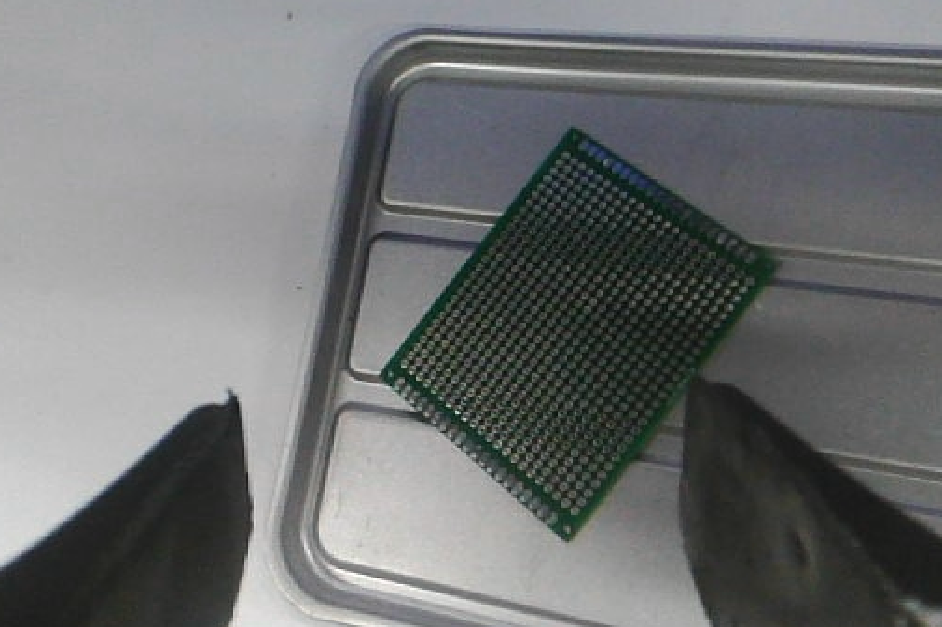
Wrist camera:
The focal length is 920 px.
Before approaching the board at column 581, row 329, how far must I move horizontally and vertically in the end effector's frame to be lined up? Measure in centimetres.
Right by 2.9 centimetres / down by 3.4 centimetres.
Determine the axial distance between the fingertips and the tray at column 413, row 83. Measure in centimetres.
14.9 centimetres.
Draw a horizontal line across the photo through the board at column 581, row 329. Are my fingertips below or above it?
Below.
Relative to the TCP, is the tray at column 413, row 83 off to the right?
No.
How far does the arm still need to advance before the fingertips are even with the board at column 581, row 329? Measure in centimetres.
10.1 centimetres.
